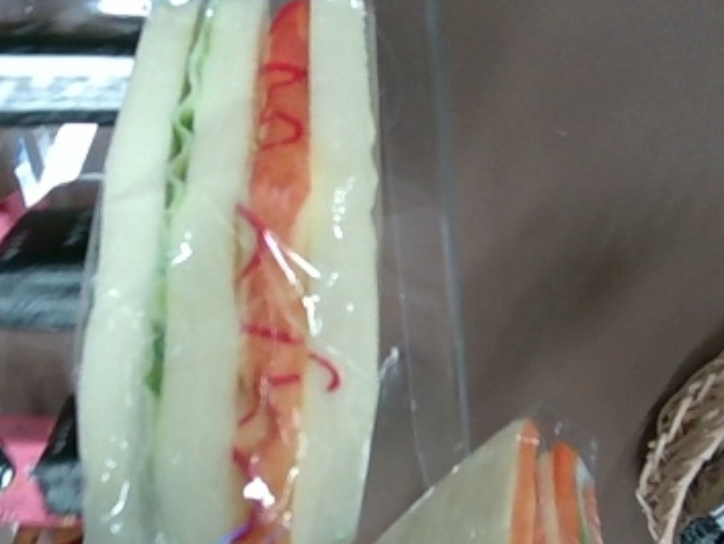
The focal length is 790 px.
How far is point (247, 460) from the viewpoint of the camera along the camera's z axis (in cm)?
13.3

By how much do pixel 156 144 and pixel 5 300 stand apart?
0.135 m

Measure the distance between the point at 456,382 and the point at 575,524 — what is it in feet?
0.611

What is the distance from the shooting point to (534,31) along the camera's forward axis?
0.379m

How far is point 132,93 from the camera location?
160mm

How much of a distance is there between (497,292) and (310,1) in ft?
0.915

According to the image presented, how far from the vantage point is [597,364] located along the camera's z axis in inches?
17.69

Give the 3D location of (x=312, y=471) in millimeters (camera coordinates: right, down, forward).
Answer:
(-8, 33, 134)

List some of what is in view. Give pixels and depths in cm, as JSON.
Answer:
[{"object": "sandwich", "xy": [230, 347], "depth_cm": 14.0}]

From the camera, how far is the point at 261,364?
5.46 inches

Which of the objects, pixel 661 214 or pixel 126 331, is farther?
pixel 661 214

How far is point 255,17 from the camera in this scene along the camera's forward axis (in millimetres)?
170

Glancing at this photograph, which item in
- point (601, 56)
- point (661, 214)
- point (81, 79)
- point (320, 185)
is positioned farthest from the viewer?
point (661, 214)

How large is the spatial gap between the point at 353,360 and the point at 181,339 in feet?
0.102

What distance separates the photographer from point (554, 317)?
17.21 inches

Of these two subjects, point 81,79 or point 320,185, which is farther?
point 81,79

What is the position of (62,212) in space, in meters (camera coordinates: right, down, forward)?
(-0.116, -0.023, 0.296)

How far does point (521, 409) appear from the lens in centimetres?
45.7
